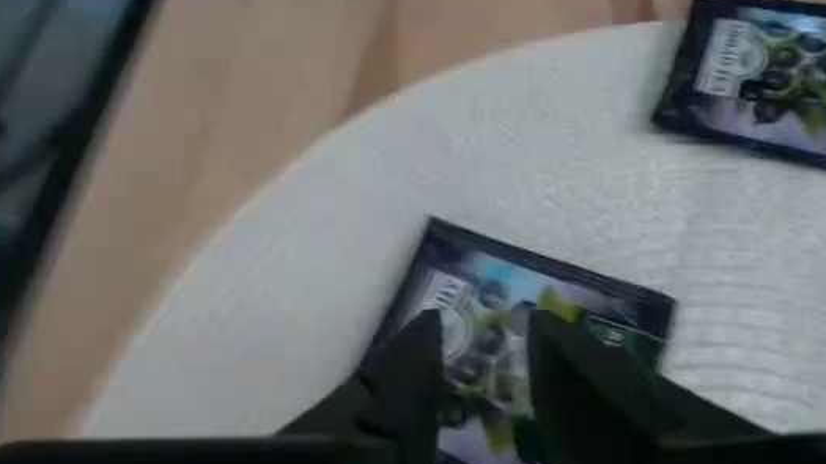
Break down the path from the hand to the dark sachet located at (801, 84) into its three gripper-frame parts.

102 millimeters right, then 46 millimeters up, then 71 millimeters forward

